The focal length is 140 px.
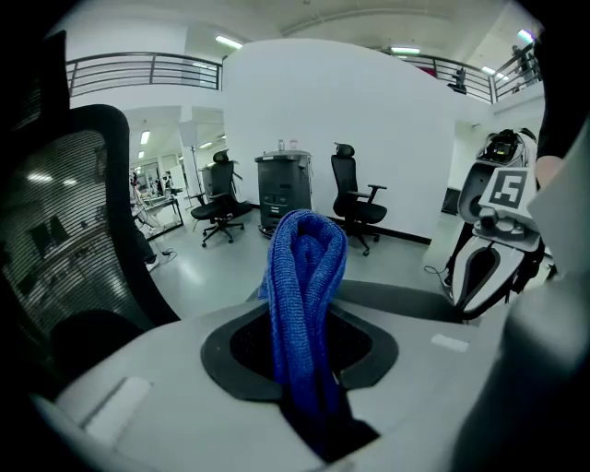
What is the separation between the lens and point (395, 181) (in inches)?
58.09

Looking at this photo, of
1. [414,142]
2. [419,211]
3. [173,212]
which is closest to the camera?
[414,142]

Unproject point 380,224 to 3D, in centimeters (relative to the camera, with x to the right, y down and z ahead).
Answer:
(117.1, -10.4, 179.0)

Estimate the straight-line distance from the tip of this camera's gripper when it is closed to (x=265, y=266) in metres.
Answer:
1.326

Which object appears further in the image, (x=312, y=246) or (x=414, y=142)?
(x=414, y=142)

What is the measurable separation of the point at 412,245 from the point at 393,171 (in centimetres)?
99.1

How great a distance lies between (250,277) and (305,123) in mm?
2116

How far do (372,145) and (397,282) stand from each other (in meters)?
1.585

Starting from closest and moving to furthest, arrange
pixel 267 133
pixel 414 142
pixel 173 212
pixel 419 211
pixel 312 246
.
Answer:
pixel 312 246 → pixel 414 142 → pixel 419 211 → pixel 267 133 → pixel 173 212

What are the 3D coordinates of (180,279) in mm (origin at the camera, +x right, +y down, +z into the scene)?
(-1226, 505, 1164)

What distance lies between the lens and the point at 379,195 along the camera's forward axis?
1652 mm

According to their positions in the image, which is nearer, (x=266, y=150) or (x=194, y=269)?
(x=194, y=269)

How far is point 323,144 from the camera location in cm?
172.8

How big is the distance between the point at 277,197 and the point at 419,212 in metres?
1.831

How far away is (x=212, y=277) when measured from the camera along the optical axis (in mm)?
1217

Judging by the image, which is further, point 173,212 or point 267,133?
point 173,212

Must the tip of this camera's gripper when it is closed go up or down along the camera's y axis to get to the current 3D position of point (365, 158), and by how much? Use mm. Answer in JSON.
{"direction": "up", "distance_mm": 994}

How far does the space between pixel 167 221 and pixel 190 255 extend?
1.702 metres

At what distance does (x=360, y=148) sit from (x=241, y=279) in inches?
80.21

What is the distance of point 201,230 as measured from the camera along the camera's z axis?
2.145 m

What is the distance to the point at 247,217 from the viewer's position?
2.518 meters

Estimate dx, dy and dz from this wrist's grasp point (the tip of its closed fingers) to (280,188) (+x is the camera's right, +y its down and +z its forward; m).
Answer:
(-0.188, -0.529, 1.371)

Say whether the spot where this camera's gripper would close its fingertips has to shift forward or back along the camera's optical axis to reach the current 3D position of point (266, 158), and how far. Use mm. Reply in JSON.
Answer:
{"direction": "forward", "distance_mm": 1220}

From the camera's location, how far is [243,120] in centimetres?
213.0

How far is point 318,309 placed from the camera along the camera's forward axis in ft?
0.232

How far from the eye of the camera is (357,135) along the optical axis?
4.846 feet

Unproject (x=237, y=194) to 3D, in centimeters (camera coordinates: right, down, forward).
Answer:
(-119.5, -75.8, 261.0)
